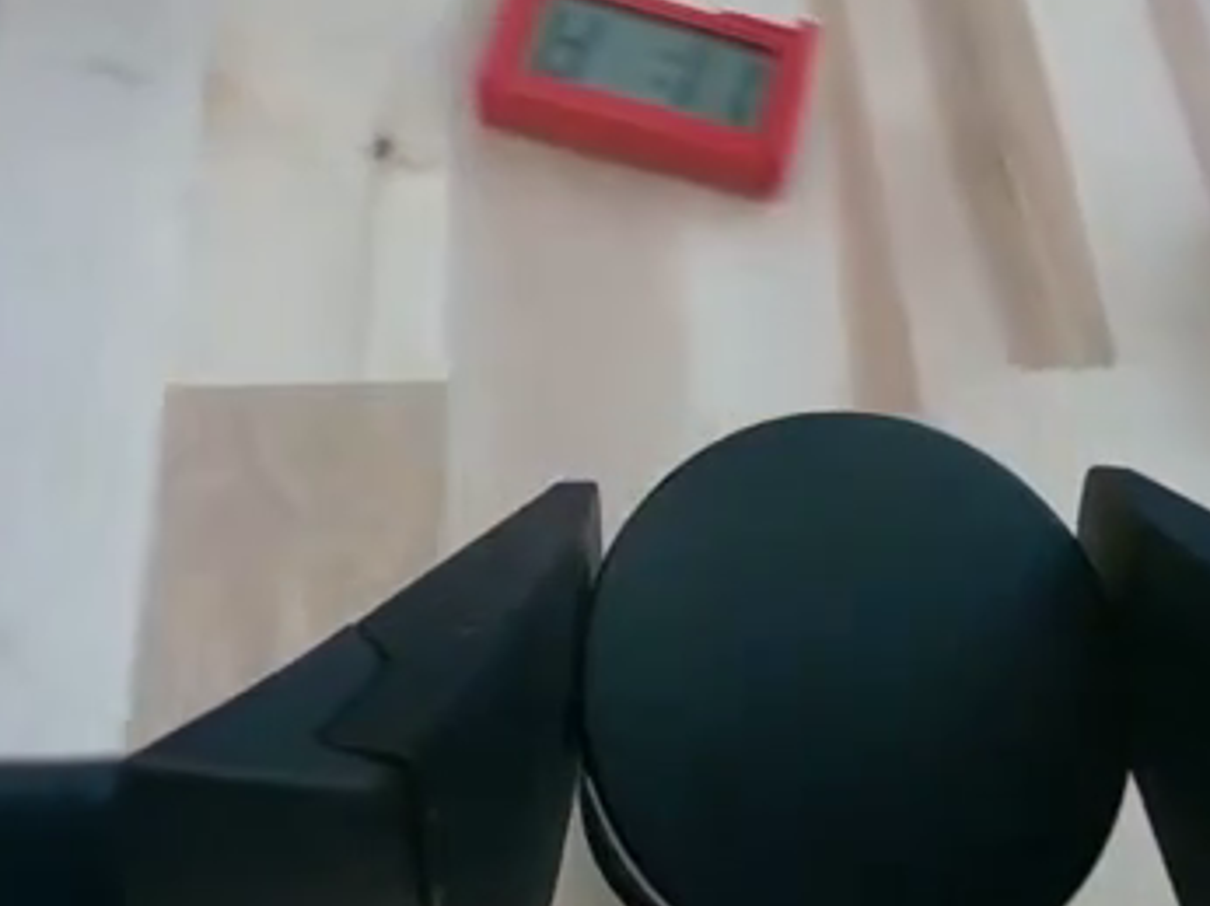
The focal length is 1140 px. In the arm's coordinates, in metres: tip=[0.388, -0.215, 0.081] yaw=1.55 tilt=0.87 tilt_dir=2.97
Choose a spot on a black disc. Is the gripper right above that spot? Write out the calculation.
Black disc: at (855, 722)
Where the gripper would land: (853, 522)
Gap right in the image ≈ -0.005 m
Gap up in the image ≈ -0.021 m
Image right, in the arm's axes = (cos(yaw), sin(yaw)) = (cos(1.55), sin(1.55)) = (0.021, 1.000)
Image up, in the arm's axes = (-sin(yaw), cos(yaw)) = (-1.000, 0.021)
Move = gap right × image right + gap up × image up = -0.005 × (0.021, 1.000) + (-0.021) × (-1.000, 0.021) = (0.021, -0.005) m
New position = tip + move = (0.388, -0.215) + (0.021, -0.005) = (0.409, -0.220) m
Distance to move = √(0.021² + (-0.005)²) = 0.022 m
Lined up (within 0.02 m)? 0.022 ≥ 0.02, so no
